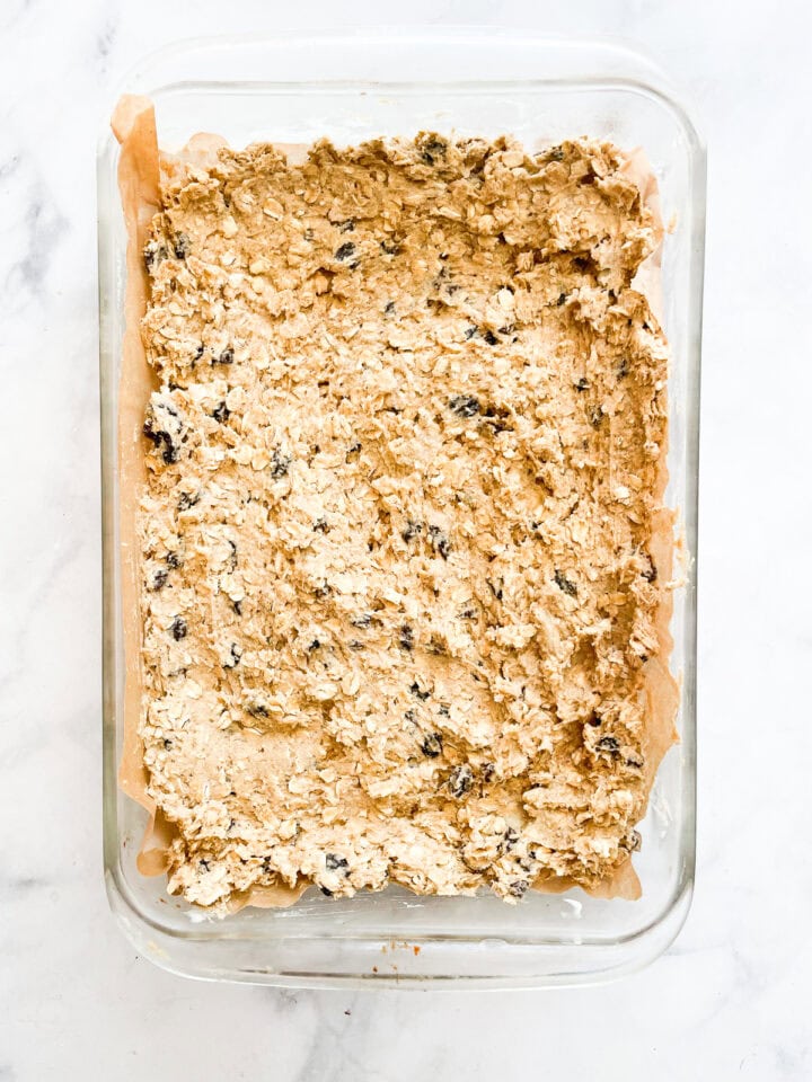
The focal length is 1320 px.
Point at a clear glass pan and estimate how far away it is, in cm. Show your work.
Pixel: (362, 109)
Edges: (416, 982), (437, 28)
Size in pixels = sqrt((437 - 416)**2 + (982 - 28)**2) = 954 px
Physical size ~ 37.7 cm
Depth = focal length * physical size / size in pixels = 1320 * 37.7 / 954 = 52.2 cm
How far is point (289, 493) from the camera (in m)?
0.527
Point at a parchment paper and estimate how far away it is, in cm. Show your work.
Pixel: (134, 478)
Edges: (112, 123), (597, 895)
Size in pixels = sqrt((597 - 112)**2 + (895 - 123)**2) = 912 px
Physical size ~ 35.6 cm
Depth = focal length * physical size / size in pixels = 1320 * 35.6 / 912 = 51.5 cm
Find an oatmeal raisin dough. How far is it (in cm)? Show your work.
Pixel: (398, 517)
Edges: (376, 889), (421, 134)
Size in pixels = sqrt((421 - 376)**2 + (889 - 134)**2) = 756 px
Physical size ~ 30.0 cm
Depth = focal length * physical size / size in pixels = 1320 * 30.0 / 756 = 52.4 cm
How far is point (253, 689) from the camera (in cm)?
52.7
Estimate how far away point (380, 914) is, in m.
0.527
